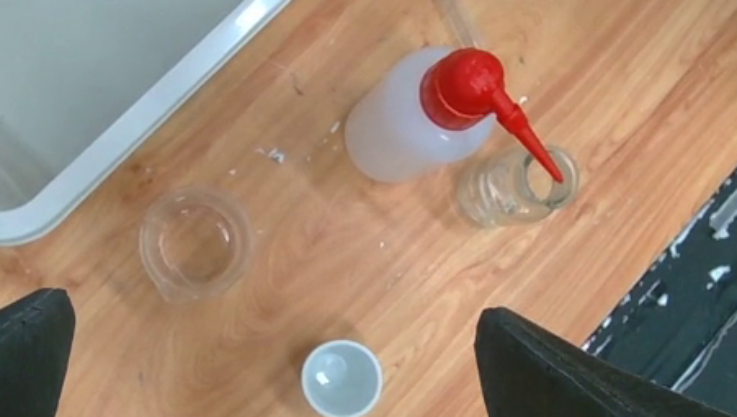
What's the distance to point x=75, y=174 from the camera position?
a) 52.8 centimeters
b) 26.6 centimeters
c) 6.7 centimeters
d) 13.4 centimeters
b
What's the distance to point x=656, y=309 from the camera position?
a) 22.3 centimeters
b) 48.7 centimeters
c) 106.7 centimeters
b
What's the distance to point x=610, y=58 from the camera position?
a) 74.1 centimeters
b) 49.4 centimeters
b
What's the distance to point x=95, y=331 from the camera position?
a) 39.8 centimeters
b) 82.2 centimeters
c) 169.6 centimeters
a
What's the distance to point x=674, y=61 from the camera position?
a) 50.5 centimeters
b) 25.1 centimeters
a
